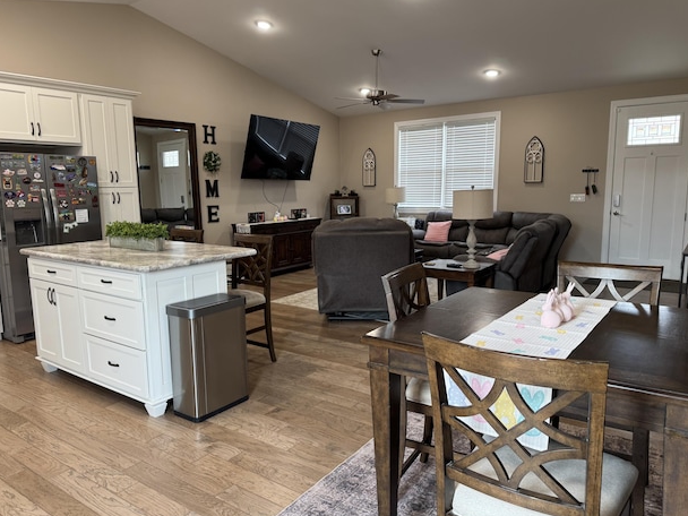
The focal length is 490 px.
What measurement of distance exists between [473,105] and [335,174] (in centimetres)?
284

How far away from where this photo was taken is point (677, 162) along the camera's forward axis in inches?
253

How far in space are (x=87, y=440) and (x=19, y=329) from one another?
2346 millimetres

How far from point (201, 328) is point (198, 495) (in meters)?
0.90

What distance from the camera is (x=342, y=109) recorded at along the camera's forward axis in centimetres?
877

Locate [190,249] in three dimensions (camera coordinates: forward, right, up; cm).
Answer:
(336, -106, 6)

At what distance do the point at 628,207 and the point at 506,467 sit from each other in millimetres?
6523

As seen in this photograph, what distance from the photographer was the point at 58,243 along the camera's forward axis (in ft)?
14.9

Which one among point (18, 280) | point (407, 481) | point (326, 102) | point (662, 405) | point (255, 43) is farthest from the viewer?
point (326, 102)

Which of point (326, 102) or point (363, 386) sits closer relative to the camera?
point (363, 386)

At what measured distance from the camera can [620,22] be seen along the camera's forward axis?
16.3ft

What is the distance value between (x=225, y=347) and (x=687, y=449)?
7.55 ft

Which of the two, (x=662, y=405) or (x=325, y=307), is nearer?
(x=662, y=405)

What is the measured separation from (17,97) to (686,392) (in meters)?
5.32

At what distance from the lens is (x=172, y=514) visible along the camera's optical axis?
6.71 ft

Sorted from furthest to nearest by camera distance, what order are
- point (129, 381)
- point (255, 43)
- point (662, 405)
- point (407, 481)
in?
1. point (255, 43)
2. point (129, 381)
3. point (407, 481)
4. point (662, 405)

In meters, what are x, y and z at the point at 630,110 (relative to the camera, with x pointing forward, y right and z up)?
(6.63, 3.88, 2.00)

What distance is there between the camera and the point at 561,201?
23.8 ft

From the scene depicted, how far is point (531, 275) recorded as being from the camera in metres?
5.37

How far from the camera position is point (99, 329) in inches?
122

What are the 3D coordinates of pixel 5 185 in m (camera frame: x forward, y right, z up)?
(4.18, -2.92, 0.63)

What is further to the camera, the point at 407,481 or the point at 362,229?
the point at 362,229

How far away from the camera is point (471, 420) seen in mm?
1433
